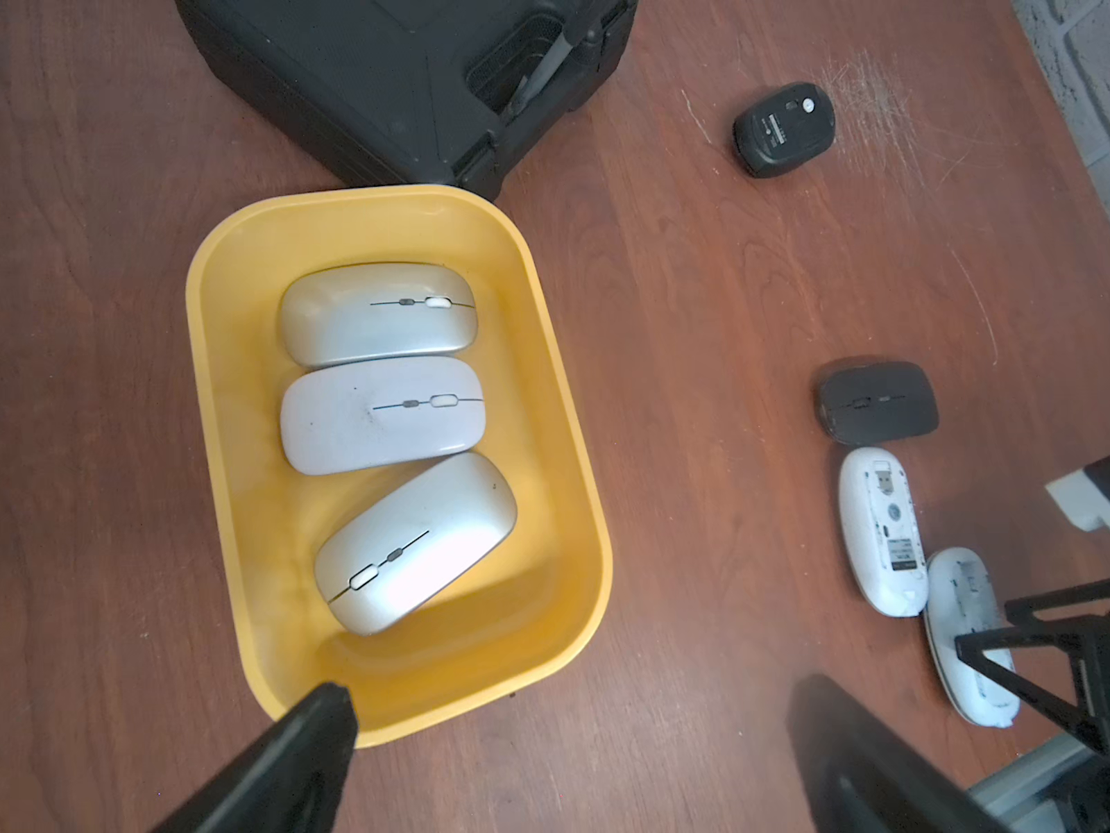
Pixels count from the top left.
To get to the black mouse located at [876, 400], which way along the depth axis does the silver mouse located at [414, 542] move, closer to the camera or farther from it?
Farther.
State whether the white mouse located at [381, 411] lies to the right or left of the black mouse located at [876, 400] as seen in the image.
Left.
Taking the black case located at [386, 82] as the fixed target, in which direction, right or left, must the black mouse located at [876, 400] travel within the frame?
Left.
